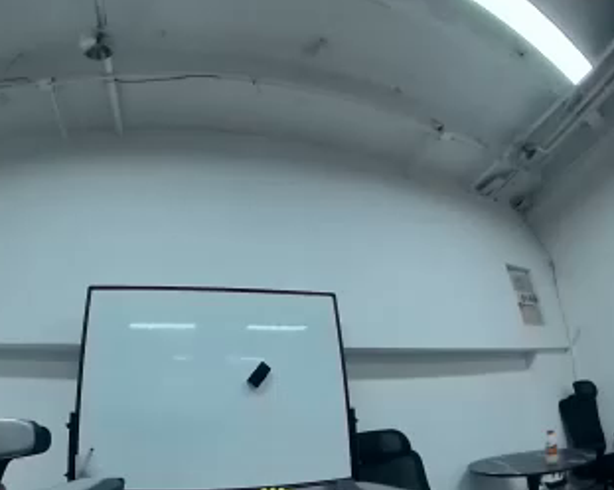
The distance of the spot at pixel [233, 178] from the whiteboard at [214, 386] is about 1.41 metres.
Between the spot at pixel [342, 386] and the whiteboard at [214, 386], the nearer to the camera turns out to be the whiteboard at [214, 386].
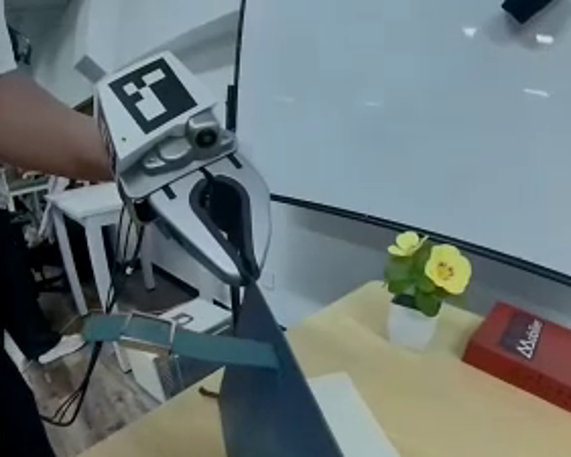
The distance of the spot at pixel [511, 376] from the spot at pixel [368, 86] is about 0.64 metres.
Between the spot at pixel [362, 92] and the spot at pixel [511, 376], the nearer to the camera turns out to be the spot at pixel [511, 376].
